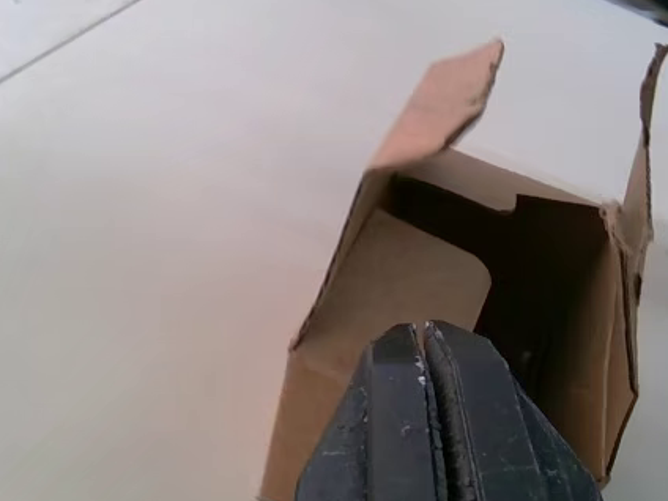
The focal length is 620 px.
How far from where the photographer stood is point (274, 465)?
0.15 m

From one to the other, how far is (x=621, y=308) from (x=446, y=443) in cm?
8.6

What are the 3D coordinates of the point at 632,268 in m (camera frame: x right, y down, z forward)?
(0.065, 0.004, 0.132)

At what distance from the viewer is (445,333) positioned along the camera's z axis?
3.26 inches

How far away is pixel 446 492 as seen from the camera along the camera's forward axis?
59 mm

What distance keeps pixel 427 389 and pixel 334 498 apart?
0.02 m

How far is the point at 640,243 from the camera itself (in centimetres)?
12.8

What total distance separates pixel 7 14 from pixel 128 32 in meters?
0.06

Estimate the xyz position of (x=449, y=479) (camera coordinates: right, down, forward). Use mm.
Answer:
(12, 23, 61)

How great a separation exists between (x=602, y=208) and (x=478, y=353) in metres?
0.09

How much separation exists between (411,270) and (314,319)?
0.03m

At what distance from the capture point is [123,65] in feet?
1.03

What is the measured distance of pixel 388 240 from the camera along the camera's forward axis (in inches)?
5.35

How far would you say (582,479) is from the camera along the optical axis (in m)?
0.06

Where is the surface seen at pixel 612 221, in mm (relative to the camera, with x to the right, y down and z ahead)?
(62, -7, 135)

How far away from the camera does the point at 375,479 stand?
5.9 cm

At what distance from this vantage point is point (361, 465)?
63mm

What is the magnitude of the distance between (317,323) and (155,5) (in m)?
0.31
